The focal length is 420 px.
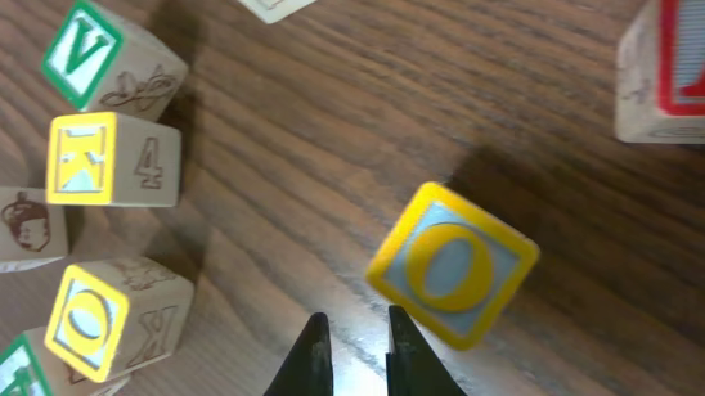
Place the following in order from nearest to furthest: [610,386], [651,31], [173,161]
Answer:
[651,31]
[610,386]
[173,161]

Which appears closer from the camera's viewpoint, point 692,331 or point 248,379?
point 692,331

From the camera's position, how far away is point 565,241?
0.115 metres

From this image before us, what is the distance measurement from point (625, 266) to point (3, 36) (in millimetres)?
277

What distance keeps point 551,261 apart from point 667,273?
0.089 ft

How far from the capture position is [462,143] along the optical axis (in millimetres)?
126

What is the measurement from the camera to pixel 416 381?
2.49 inches

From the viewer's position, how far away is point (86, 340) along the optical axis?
0.131 metres

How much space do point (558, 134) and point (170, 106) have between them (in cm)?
13.8

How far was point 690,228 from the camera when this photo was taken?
106 mm

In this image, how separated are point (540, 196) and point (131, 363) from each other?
138 millimetres

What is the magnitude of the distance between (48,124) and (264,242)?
125mm

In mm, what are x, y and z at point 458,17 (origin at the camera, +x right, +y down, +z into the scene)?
(33, -56, 128)

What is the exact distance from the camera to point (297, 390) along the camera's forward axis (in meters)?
0.063

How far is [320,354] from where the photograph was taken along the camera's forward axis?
7.5cm

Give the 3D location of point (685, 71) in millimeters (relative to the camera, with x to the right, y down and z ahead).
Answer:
(66, -25, 83)

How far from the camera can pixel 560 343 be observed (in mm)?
114

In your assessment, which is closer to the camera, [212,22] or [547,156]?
[547,156]

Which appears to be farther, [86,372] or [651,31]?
[86,372]

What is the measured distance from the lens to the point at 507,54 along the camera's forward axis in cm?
12.3

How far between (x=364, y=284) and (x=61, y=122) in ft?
0.383

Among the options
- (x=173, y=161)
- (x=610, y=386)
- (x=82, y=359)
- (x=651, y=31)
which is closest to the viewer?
(x=651, y=31)

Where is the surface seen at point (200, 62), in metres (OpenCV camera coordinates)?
(-0.059, -0.052, 0.159)
